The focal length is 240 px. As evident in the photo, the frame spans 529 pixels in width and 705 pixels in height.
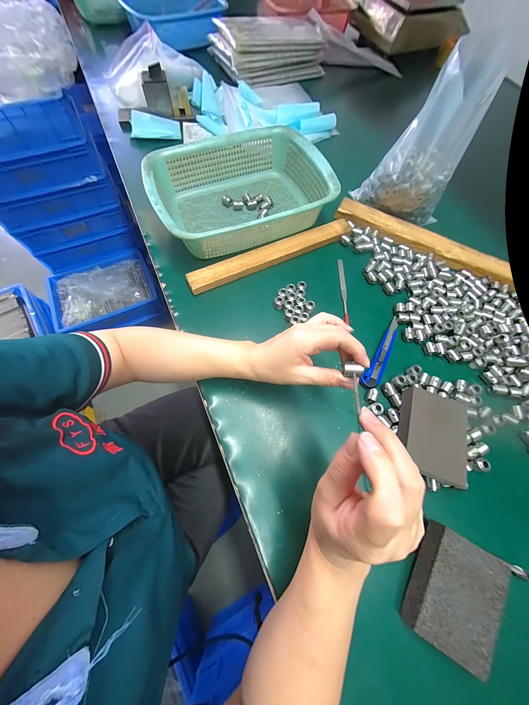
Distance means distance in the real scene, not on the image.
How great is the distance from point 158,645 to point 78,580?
0.271ft

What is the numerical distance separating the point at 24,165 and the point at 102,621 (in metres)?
1.065

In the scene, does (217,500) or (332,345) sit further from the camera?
(217,500)

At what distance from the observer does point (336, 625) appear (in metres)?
0.186

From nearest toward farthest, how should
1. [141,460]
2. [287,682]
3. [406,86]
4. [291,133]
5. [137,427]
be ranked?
[287,682] < [141,460] < [137,427] < [291,133] < [406,86]

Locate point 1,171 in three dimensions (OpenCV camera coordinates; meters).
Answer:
(-0.744, -0.512, 0.675)

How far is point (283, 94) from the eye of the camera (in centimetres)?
65.4

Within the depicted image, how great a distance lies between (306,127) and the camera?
557 millimetres

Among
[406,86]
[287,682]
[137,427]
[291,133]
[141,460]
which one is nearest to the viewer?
[287,682]

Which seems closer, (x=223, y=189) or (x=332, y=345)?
(x=332, y=345)

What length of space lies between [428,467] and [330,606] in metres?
0.166

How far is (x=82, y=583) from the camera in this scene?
0.512 ft

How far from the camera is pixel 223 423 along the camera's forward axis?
12.26 inches

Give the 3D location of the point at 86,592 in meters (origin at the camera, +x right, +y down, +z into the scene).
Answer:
(-0.114, 0.154, 0.153)

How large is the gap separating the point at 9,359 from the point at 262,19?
40.27 inches

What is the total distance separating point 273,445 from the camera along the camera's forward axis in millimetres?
304

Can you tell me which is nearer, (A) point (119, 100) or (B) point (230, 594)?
(A) point (119, 100)

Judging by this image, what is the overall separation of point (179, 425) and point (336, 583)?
0.914ft

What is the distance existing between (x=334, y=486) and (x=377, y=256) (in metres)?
0.396

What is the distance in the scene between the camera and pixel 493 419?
317mm

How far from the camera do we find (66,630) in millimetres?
136

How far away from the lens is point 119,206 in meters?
0.895

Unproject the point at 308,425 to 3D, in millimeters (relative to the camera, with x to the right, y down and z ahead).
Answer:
(59, 96, 316)
